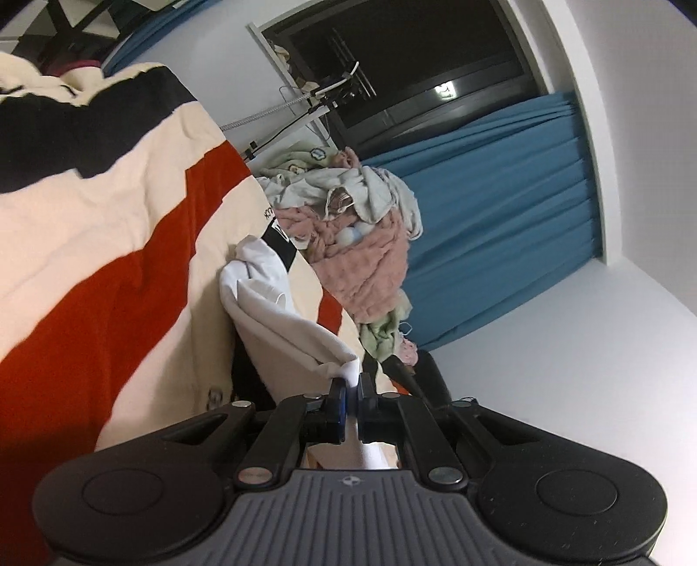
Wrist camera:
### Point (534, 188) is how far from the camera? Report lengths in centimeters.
177.1cm

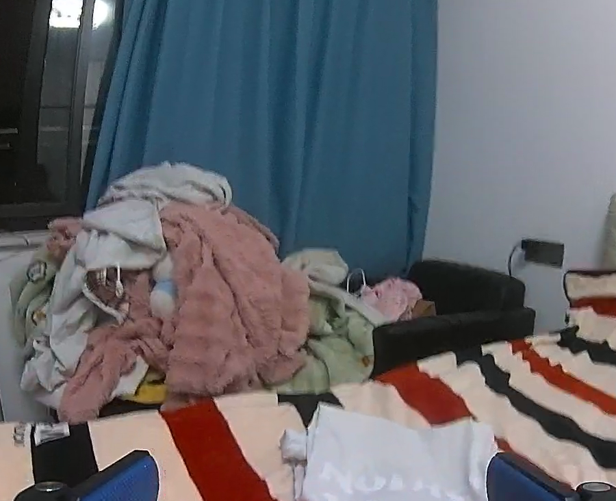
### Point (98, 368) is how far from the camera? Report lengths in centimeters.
123.1cm

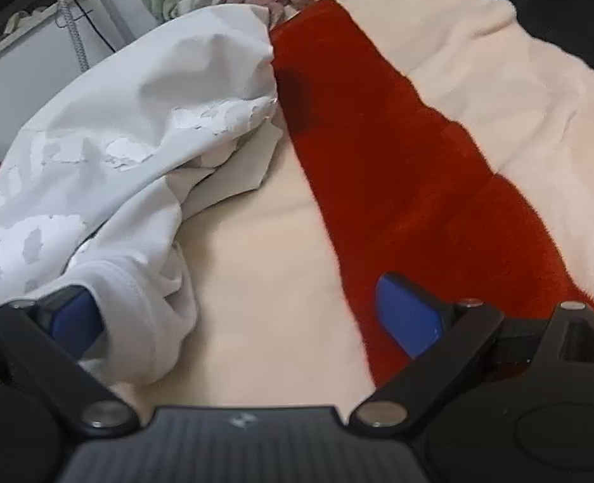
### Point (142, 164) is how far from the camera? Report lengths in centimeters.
20.7cm

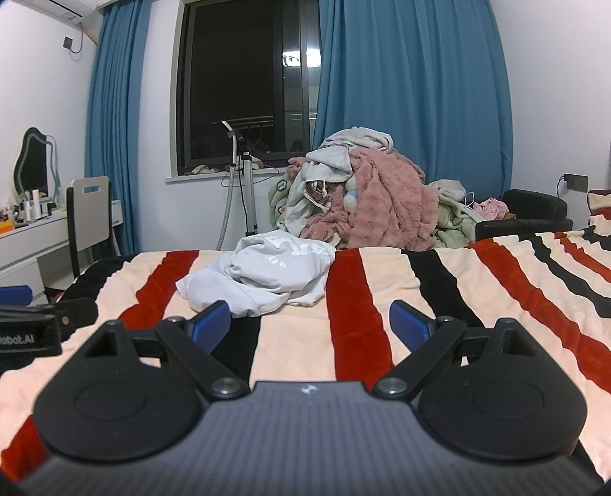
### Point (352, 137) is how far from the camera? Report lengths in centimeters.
139.6cm

